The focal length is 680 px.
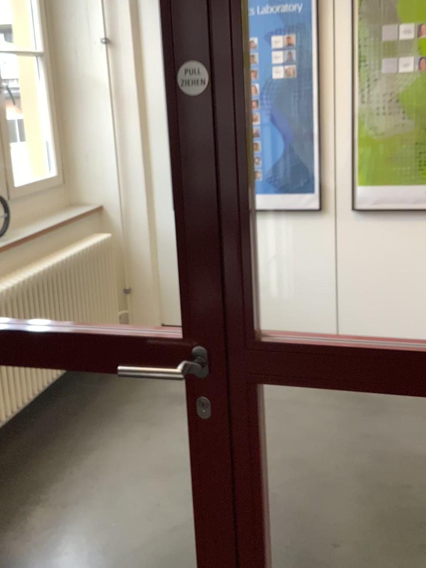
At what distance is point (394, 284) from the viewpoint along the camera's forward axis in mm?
3952

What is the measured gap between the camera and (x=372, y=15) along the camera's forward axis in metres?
3.56

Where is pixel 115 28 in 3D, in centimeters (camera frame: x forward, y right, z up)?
(395, -58, 152)

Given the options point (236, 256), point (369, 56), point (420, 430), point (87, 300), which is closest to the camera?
point (236, 256)

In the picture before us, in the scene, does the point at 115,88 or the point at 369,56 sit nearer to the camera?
the point at 369,56

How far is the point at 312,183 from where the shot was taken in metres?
3.92

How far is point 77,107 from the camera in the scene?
13.7 feet

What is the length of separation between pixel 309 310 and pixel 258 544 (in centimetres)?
269

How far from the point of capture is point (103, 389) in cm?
378

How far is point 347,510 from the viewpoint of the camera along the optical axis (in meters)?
2.62

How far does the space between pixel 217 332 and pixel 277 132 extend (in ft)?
8.95

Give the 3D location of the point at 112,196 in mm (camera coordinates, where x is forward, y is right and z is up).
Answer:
(4288, -637, 558)

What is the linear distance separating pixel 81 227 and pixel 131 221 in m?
0.33

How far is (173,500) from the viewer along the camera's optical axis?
274 cm

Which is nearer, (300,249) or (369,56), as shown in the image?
(369,56)

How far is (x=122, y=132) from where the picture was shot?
414 centimetres

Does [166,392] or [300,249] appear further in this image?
[300,249]

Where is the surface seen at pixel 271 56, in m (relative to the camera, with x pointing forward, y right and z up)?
(3.77, 0.33, 1.29)

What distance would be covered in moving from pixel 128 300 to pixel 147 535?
80.7 inches

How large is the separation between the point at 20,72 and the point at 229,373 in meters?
3.37

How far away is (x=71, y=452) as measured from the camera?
3.13 metres

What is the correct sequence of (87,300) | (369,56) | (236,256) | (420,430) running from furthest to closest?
(87,300) > (369,56) > (420,430) > (236,256)

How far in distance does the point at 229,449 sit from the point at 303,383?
234mm
